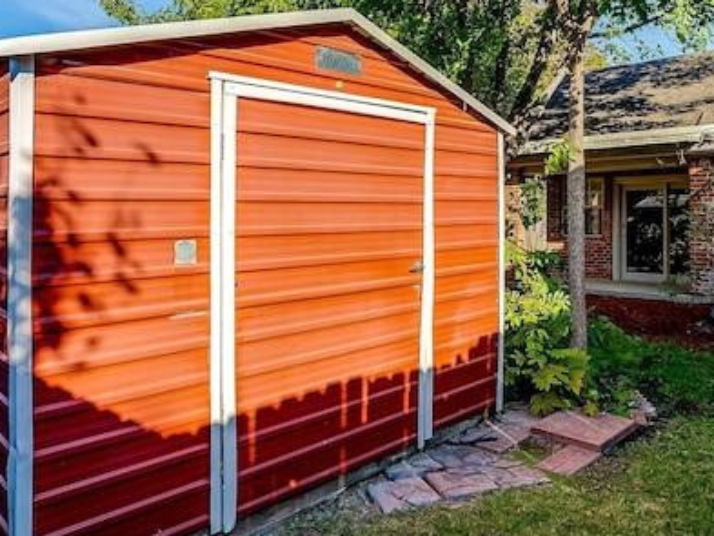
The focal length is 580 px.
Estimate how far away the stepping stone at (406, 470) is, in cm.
403.5
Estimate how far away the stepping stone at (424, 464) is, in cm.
416.0
